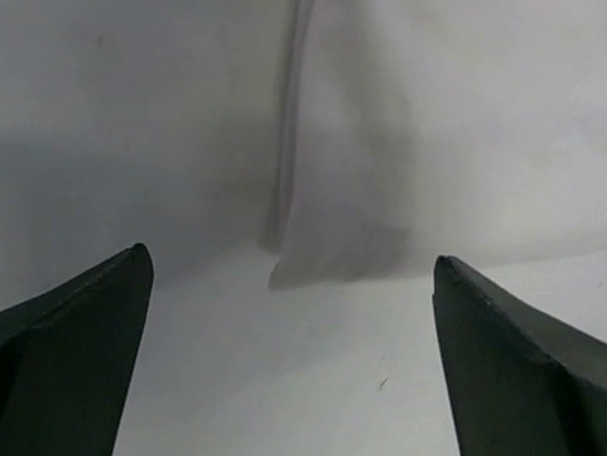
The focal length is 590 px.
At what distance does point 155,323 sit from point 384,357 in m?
0.103

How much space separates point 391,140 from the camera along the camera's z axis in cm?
16.8

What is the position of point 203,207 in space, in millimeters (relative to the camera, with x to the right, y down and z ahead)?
(-29, -6, 172)

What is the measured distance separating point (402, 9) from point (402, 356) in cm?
14.8

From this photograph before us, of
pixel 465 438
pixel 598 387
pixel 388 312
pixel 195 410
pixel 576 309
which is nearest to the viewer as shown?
pixel 598 387

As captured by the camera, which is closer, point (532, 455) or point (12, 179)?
point (532, 455)

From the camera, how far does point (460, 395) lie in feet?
0.411

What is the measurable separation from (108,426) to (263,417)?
0.102m

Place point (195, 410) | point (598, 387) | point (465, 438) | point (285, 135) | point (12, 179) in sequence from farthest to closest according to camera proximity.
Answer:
point (195, 410) > point (285, 135) > point (12, 179) > point (465, 438) > point (598, 387)

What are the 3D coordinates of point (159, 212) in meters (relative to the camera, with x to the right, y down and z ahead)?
(-0.040, -0.005, 0.166)

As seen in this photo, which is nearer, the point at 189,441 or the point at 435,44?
the point at 435,44

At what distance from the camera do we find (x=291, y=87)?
0.549 ft

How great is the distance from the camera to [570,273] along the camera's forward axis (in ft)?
0.962

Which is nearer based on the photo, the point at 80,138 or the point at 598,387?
the point at 598,387

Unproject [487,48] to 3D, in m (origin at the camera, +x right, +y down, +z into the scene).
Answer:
(0.054, -0.053, 0.169)

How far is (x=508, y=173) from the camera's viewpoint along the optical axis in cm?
18.9

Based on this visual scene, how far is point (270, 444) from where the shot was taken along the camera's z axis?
22.8cm

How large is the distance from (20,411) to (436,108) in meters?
0.129

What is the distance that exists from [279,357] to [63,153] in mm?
106

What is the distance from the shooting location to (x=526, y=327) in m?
0.096

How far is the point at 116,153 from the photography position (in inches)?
6.01

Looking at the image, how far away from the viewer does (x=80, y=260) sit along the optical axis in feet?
0.523

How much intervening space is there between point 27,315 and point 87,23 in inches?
2.88
